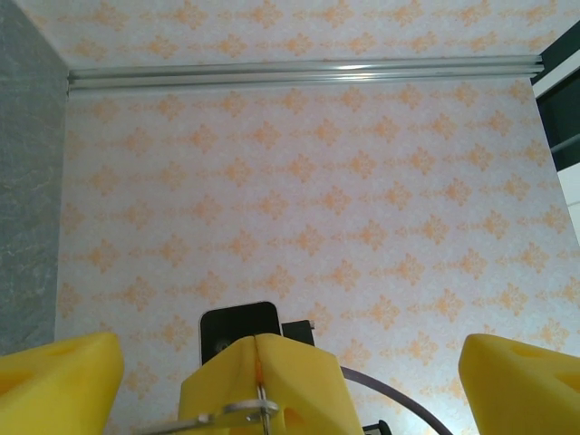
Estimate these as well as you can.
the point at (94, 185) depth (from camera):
0.653 meters.
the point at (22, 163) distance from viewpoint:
0.469 meters.
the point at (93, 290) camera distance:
0.611 meters.
